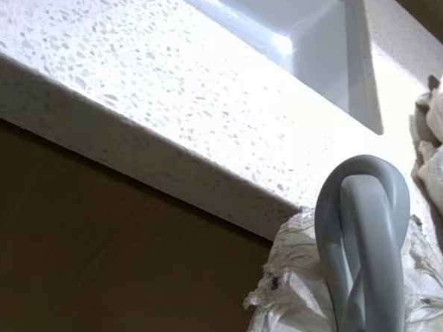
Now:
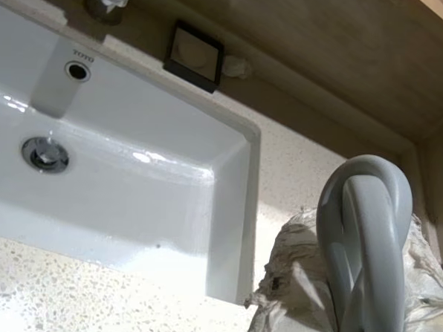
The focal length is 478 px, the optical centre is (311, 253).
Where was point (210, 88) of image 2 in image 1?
out of view
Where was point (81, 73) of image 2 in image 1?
out of view
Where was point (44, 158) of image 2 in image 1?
out of view
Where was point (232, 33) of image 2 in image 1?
out of view
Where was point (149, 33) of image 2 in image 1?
out of view
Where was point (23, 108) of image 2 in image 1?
out of view
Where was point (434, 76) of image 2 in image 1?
out of view
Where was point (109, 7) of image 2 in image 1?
out of view
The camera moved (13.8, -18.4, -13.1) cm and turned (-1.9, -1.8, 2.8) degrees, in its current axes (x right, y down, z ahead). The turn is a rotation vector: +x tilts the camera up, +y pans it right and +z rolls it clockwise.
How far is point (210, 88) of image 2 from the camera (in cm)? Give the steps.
In image 1: out of view, so can't triangulate
Depth by eye ≈ 67.7 cm
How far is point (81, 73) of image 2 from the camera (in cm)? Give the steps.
In image 1: out of view, so can't triangulate
Depth by eye ≈ 64.6 cm
